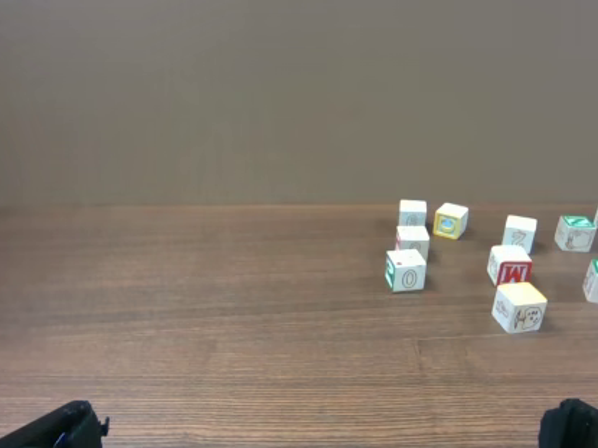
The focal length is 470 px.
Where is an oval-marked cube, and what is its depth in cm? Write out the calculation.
Location: (575, 232)
Endpoints: (573, 251), (577, 217)
Size in the image = √((577 − 573)² + (251 − 217)²) = 34 px
Actual size ≈ 3.8 cm
Distance from the camera = focal length × actual size / size in the image = 470 × 3.8 / 34 = 52.5 cm
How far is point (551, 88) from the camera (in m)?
0.55
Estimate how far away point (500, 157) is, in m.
0.60
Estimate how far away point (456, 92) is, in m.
0.56
